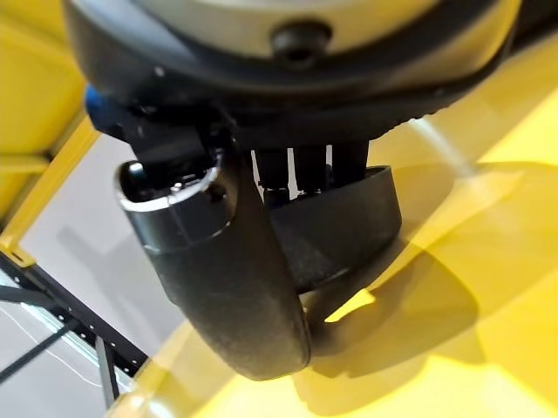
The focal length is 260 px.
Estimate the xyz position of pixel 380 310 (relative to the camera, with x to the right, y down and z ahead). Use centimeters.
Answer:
(4.5, 4.1, 11.6)

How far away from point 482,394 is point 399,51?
0.084m

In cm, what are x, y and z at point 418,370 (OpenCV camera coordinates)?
(4.5, 4.9, 8.4)

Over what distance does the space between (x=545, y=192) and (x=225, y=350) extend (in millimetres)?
126

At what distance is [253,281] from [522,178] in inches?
4.81

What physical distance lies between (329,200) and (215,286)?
0.056 m

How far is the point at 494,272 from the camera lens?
8.9 centimetres

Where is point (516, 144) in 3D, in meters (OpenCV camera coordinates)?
(0.117, -0.036, 0.129)

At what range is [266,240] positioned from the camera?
2.60 inches

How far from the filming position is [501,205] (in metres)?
0.108

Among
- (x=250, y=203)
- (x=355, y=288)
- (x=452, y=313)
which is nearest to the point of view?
(x=250, y=203)

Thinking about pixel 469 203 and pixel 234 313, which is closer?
pixel 234 313

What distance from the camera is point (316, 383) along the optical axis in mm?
112

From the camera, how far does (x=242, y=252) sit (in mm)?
62

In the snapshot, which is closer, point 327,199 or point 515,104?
point 327,199

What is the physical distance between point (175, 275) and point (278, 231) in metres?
0.039

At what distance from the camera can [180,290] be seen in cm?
6.4

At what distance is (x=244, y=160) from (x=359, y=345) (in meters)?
0.091

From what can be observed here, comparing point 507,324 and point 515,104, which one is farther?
point 515,104

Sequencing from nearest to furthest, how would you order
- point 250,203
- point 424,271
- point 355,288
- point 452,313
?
point 250,203
point 452,313
point 424,271
point 355,288

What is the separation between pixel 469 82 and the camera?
55 mm

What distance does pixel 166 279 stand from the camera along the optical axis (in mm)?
63

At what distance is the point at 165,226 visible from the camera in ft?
0.180
